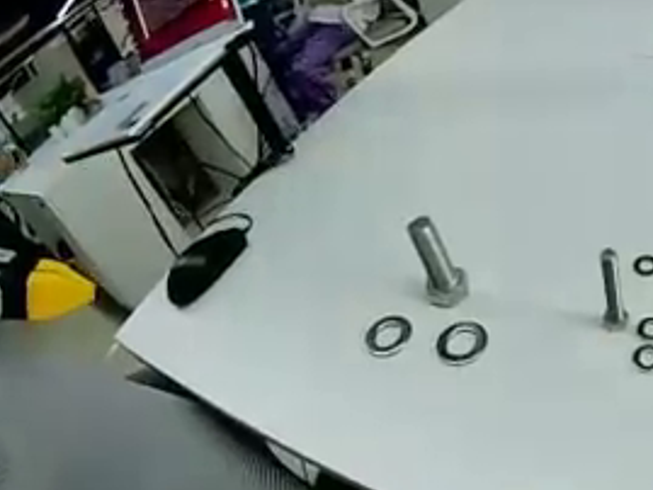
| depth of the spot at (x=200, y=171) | 273.2 cm |
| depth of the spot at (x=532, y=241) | 37.1 cm |
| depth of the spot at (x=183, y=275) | 55.6 cm |
